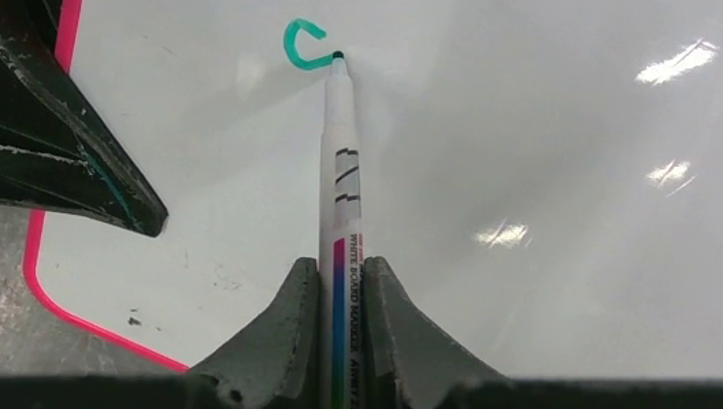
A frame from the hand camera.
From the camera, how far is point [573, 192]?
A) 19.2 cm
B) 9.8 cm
A

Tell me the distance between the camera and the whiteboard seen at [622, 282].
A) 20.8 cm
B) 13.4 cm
A

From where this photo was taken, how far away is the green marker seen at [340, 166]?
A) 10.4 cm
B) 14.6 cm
B

